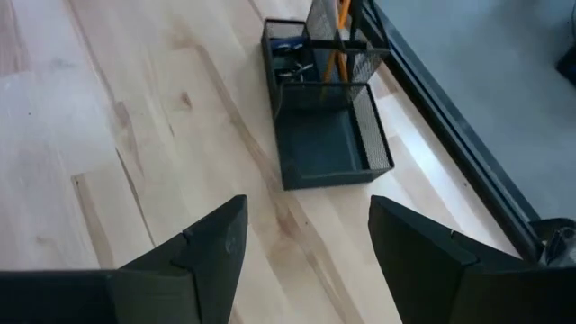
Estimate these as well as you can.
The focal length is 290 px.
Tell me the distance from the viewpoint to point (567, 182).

154.1 centimeters.

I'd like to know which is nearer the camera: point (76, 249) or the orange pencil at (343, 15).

Point (76, 249).

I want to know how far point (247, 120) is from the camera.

33.4 centimeters.

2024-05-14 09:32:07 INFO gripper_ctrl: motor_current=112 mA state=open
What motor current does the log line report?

112 mA

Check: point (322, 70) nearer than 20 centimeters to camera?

No.

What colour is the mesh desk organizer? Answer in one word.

Black

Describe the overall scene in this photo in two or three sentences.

A black mesh desk organizer stands on a light wooden surface, with pencils and other small items in its rear compartments and an empty open tray at the front. Two dark gripper fingers reach in from the bottom edge of the photo. Beyond a dark edge on the right is a grey area.

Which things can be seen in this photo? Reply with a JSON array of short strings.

["mesh desk organizer", "pencils", "wooden surface", "gripper fingers"]

